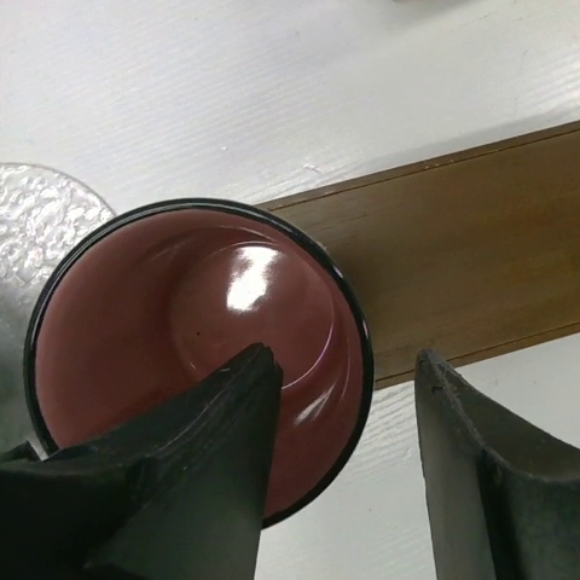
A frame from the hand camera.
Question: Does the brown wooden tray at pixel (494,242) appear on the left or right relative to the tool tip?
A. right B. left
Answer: A

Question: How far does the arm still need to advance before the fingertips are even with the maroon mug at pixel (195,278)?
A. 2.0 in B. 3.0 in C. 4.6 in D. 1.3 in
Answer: A

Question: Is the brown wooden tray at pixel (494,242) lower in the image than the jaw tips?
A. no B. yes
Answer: A

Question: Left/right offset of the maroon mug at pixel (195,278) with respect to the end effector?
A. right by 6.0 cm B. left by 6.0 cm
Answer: B

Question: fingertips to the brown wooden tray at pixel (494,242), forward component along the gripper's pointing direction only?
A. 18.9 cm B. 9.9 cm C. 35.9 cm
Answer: B

